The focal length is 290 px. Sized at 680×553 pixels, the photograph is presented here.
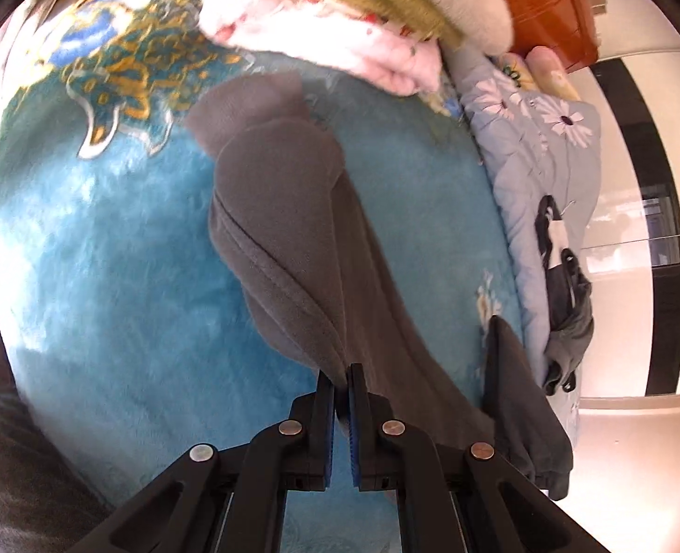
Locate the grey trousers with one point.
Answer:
[284,208]

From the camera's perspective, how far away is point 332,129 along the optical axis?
0.771ft

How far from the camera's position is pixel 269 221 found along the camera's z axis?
12.3 cm

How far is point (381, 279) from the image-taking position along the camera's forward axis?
0.710 ft

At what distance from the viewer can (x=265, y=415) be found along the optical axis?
0.535 feet

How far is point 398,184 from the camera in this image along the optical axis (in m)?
0.283

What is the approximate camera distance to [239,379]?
15.7 centimetres

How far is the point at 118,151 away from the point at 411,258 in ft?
0.863

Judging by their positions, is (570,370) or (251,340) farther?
(570,370)

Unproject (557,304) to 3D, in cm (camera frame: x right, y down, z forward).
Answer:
(47.2, 5.1, 48.8)

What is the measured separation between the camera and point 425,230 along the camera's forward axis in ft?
0.992

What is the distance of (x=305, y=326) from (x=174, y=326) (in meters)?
0.083

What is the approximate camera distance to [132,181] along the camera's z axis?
0.128 metres

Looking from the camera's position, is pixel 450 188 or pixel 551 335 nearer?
pixel 450 188

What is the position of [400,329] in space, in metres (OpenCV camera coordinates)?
(0.048, 0.042, 0.220)

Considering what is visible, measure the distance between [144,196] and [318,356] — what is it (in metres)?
0.133

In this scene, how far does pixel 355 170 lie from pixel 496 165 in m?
0.351

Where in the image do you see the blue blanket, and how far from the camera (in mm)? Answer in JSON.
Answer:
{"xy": [111, 256], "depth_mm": 119}

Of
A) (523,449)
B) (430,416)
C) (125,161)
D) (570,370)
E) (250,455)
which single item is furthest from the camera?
(570,370)
